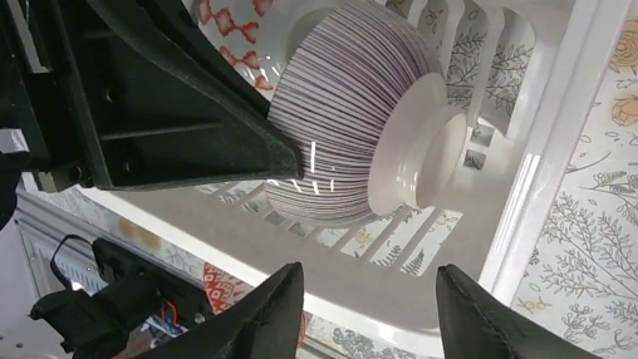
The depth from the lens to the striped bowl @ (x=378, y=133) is 8 inches.
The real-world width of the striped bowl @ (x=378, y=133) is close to 3 inches.
